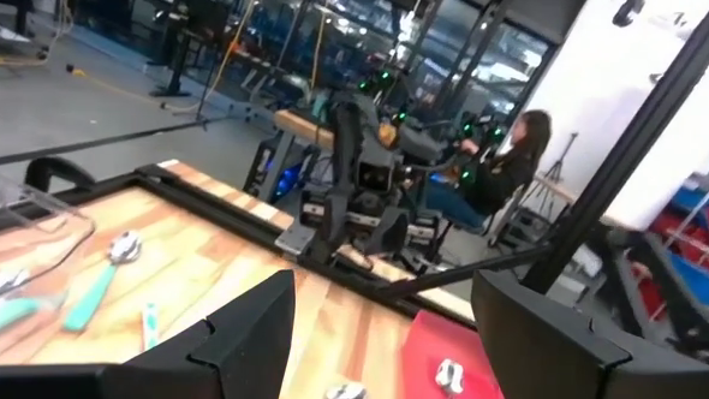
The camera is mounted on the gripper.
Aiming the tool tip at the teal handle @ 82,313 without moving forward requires 296mm to the left and 178mm down.
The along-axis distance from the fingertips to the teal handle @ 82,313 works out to 255mm.
